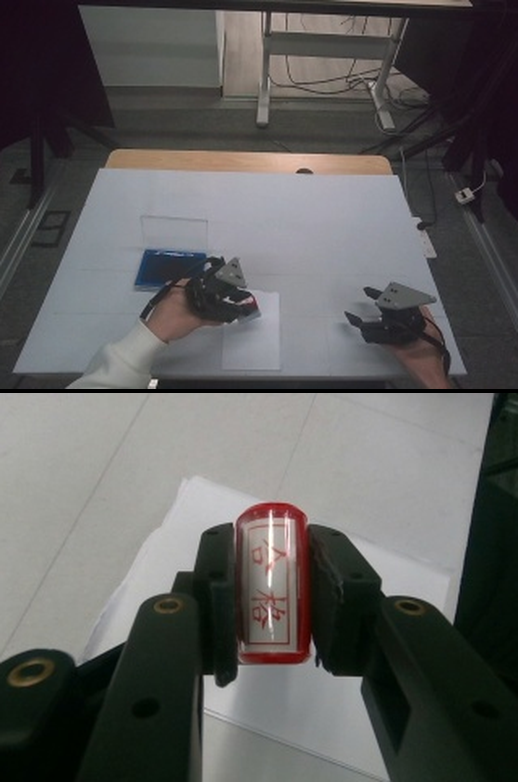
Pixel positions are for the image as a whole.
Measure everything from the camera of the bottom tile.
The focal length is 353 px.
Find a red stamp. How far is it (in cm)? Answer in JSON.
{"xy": [272, 588], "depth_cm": 10.3}
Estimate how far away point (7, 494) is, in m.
0.180
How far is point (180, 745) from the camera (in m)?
0.048
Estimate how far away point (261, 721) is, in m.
0.157
